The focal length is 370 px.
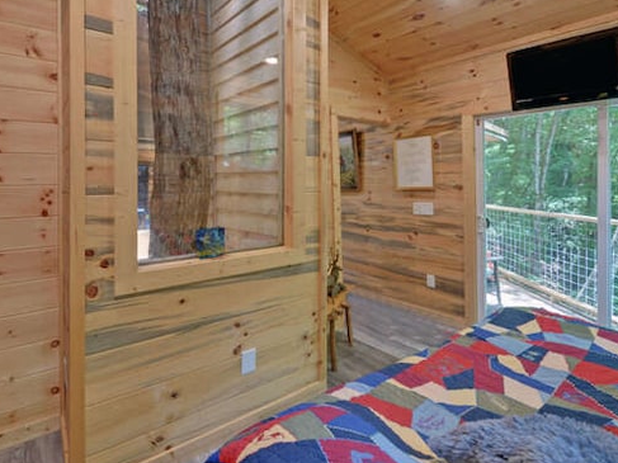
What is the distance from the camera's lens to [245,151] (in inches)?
82.0

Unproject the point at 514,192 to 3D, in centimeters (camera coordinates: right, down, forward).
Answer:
(177, -34, 325)

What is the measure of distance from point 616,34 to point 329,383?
2.83 metres

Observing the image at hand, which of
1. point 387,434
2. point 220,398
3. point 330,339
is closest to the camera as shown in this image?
point 387,434

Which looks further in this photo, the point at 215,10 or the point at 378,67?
the point at 378,67

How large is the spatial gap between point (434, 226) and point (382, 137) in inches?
44.1

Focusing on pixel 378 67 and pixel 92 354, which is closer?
pixel 92 354

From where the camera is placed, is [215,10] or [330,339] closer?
[215,10]

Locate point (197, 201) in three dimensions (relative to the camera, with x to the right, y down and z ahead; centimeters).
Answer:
(-57, -16, 188)

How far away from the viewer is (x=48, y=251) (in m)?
1.89

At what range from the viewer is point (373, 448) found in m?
0.82

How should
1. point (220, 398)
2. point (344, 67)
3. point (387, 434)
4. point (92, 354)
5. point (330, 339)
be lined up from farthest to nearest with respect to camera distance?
point (344, 67), point (330, 339), point (220, 398), point (92, 354), point (387, 434)

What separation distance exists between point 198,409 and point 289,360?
56cm

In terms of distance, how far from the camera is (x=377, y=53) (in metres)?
3.46

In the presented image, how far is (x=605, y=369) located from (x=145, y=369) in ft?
5.59

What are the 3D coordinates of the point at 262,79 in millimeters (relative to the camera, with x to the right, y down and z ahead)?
(-268, -863, 2089)

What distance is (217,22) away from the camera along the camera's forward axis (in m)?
1.92

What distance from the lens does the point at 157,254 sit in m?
1.65

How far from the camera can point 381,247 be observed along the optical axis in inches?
162

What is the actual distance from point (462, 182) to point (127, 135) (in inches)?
109

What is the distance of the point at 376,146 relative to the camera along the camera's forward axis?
4.09m

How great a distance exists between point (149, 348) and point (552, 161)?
313cm

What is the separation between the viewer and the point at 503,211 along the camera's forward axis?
336 cm
